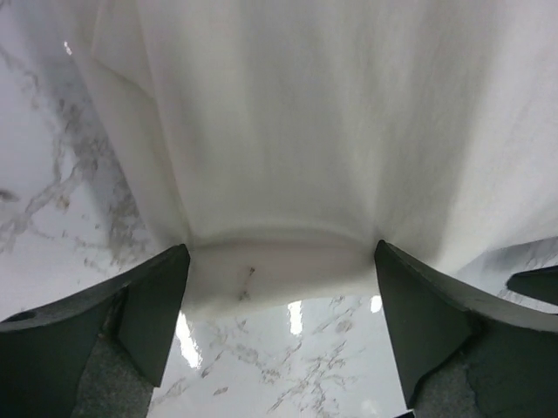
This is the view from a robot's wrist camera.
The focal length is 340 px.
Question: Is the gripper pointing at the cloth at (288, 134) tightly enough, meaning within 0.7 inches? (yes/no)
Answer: no

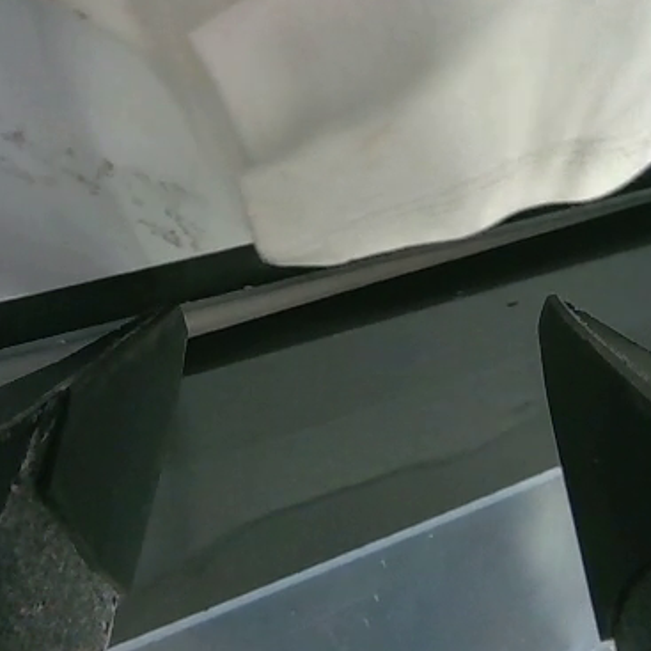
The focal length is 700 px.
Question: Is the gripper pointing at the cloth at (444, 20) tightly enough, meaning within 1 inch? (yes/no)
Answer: no

